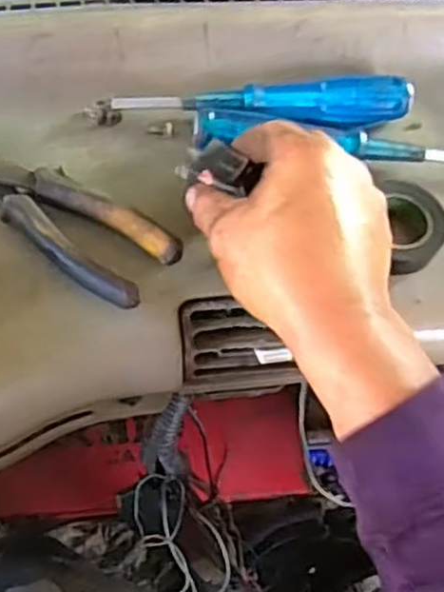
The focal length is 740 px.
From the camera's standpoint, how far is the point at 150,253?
1.387 feet

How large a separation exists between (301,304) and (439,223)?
0.140 meters

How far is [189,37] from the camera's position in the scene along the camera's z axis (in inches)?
19.08

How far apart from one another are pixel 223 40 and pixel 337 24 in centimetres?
7.3

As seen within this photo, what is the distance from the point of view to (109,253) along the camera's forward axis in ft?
1.391

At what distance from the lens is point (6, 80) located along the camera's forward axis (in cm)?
46.5

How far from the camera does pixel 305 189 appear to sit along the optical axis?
36.3 cm

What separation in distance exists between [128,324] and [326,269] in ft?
0.382

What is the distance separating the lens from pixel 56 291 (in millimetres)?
408

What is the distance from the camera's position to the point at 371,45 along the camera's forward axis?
1.649ft

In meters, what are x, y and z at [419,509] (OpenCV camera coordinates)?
(0.085, 0.094, 0.324)

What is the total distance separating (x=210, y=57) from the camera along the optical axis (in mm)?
491

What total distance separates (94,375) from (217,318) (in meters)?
0.081

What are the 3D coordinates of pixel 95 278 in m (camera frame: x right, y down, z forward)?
(-0.071, -0.009, 0.404)

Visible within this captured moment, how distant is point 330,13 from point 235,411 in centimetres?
47.3

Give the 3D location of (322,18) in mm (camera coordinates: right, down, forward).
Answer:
(62, -175, 492)

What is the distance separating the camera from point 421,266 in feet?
1.475
